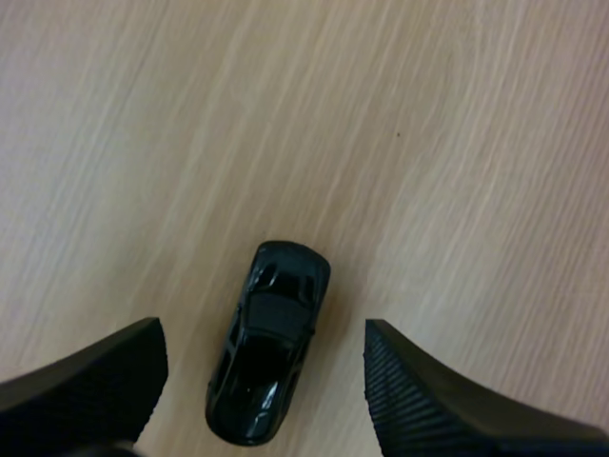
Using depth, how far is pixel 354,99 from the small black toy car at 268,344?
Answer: 9.5 cm.
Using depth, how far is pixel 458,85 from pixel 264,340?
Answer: 12.1 cm.
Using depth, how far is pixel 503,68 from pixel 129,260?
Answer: 16.4 cm.
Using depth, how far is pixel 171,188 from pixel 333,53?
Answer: 8.0 cm.
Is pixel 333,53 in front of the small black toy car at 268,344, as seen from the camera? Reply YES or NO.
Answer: NO.
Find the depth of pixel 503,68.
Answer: 14.6 cm.
